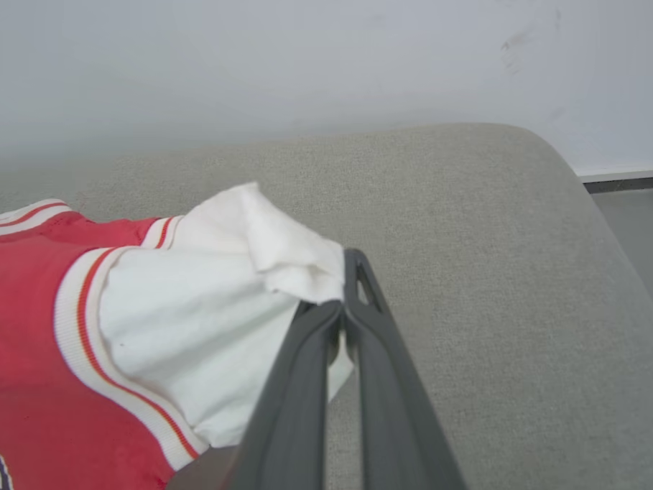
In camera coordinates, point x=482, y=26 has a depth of 48.5 centimetres.
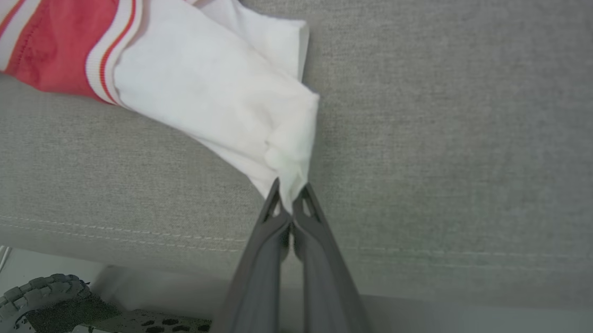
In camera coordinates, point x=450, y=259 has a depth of 12.4 centimetres.
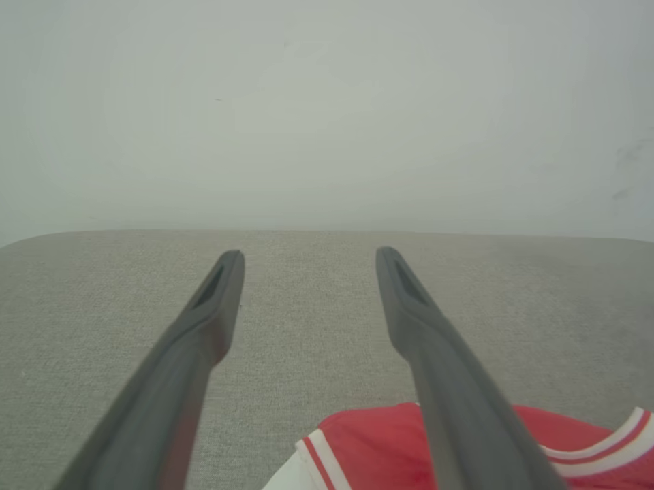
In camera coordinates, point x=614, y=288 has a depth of 40.5 centimetres.
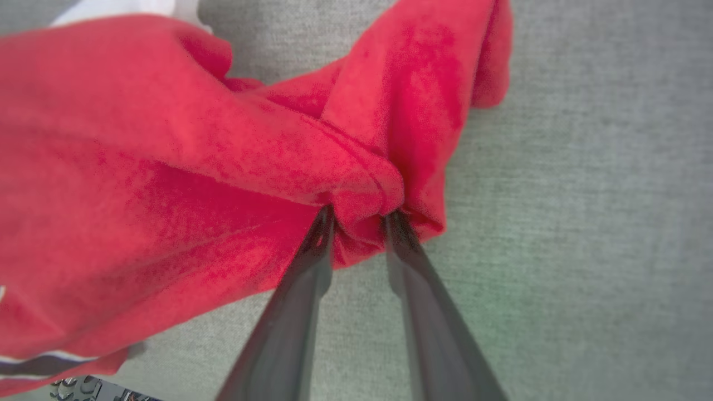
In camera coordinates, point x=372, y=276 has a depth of 10.1 centimetres.
